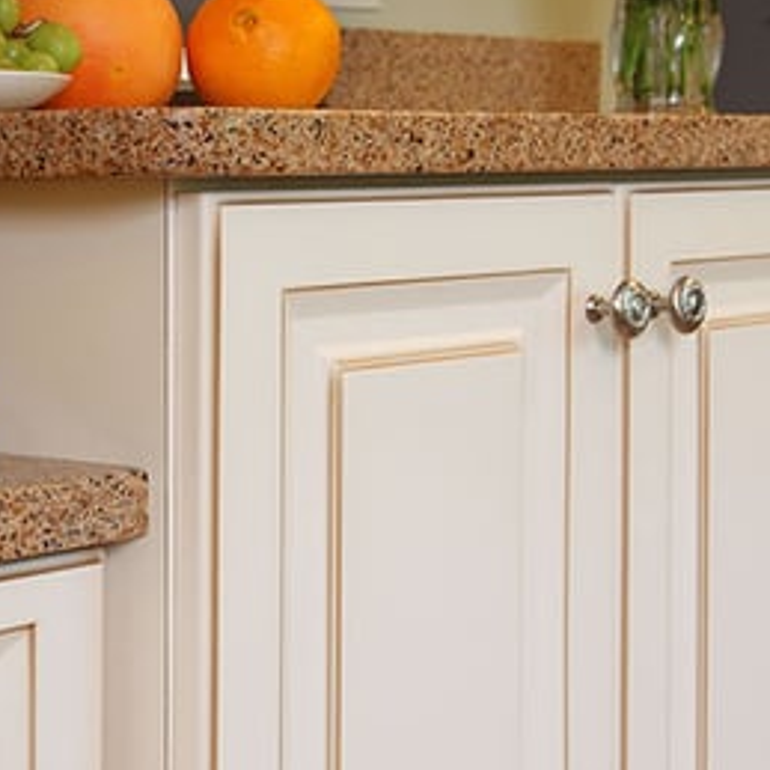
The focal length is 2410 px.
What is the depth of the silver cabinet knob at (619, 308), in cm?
124.7
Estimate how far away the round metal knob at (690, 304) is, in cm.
128.4
